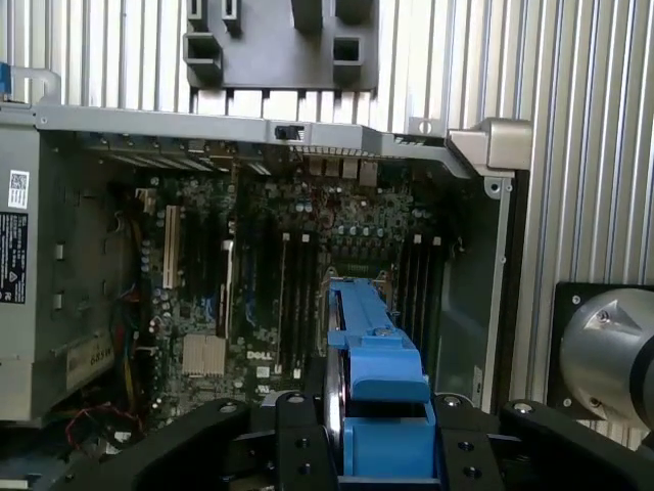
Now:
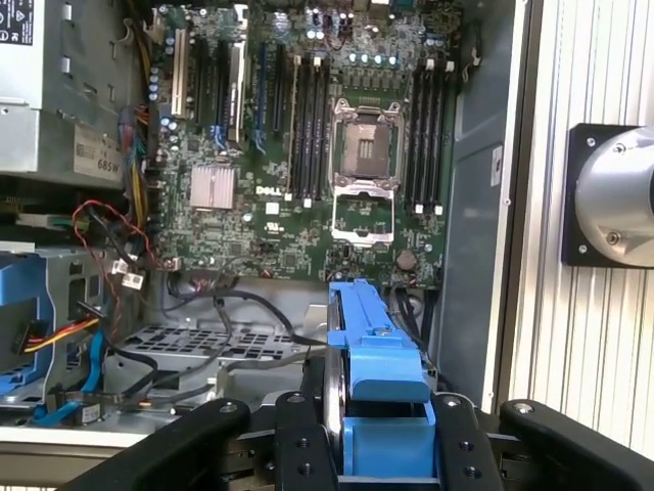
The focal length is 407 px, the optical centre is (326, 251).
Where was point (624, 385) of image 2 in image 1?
out of view
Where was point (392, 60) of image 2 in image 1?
[380, 231]
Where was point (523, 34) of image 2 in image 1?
[503, 289]
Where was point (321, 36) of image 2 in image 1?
[310, 209]
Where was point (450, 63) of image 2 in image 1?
[437, 238]
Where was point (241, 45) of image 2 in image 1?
[229, 247]
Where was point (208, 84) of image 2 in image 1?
[199, 253]
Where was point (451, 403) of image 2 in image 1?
on the gripper
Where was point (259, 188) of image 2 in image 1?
[249, 353]
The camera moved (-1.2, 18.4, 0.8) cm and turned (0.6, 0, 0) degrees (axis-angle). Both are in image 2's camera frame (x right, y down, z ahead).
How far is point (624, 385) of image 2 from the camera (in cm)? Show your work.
In image 1: out of view, so can't triangulate
Depth by eye ≈ 47.2 cm
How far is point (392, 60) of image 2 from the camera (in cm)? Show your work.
In image 1: (380, 231)
Lens distortion: small
Without the rotation = (380, 231) rotated by (-0.6, 0, 0) degrees = (380, 235)
Parallax in y = 235 - 60 = 175 px
Pixels from centre = 235 - 251 = -16 px
Depth = (focal length × move down - pixels from centre × move ahead) / parallax = (407 × 18.4 - (-16) × 0.8) / 175 = (7488.8 - (-12.8)) / 175 = 7501.6 / 175 = 42.9 cm
